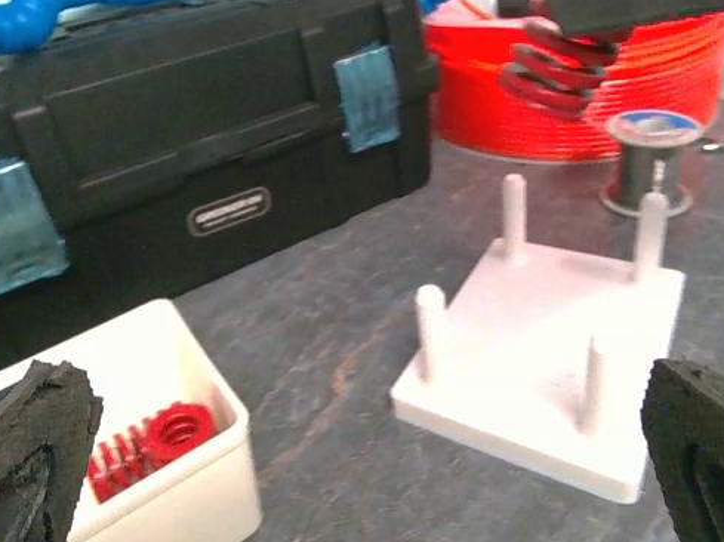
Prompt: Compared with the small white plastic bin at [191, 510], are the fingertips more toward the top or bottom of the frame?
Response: top

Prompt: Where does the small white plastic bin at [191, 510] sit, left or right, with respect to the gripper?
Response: left

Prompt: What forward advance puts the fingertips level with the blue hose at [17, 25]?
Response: 28.6 cm

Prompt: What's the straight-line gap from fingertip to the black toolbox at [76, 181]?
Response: 31.0 cm

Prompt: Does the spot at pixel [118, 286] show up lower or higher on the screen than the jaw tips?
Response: higher

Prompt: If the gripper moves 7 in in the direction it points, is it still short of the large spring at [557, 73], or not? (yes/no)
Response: no

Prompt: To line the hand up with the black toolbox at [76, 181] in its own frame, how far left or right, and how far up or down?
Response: 18.0 cm left; 5.8 cm down

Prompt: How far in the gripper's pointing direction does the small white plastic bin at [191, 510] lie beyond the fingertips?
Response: 8.0 cm

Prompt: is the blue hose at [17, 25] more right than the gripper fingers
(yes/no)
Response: no

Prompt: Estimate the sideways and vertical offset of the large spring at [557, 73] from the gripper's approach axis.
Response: 5.5 cm right; 3.6 cm up

